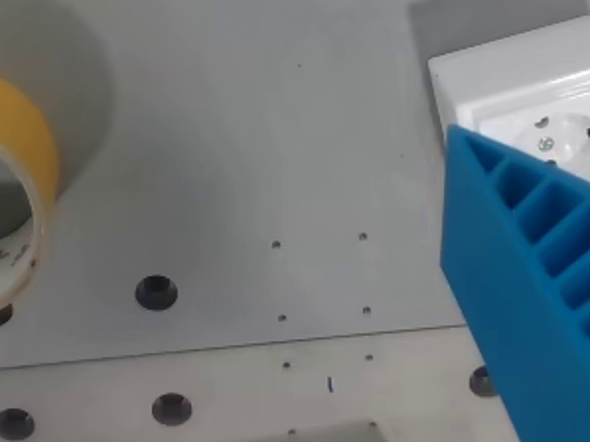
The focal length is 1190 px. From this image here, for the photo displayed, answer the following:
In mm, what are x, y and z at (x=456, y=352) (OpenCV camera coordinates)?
(70, 57, 529)

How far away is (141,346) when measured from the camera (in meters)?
0.515

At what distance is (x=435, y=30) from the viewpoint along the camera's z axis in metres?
0.456

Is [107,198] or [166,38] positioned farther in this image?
[107,198]

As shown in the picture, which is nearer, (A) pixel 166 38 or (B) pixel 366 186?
(A) pixel 166 38

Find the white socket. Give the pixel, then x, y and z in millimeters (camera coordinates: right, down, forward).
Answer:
(545,115), at (87, -37, 423)

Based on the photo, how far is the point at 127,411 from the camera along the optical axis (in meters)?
0.531

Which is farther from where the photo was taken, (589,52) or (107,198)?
(107,198)

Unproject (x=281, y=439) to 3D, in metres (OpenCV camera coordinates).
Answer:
(-0.007, 0.098, 0.546)

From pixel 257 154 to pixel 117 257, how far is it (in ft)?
0.243

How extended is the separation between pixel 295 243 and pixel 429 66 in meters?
0.094

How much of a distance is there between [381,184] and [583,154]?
0.266 ft

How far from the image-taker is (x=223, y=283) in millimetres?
504

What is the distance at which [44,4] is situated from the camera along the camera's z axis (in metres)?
0.437

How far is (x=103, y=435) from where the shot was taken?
0.536 m

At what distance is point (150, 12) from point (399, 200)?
12.9cm

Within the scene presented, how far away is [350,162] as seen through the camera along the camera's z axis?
1.578ft

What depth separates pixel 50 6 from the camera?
438 millimetres
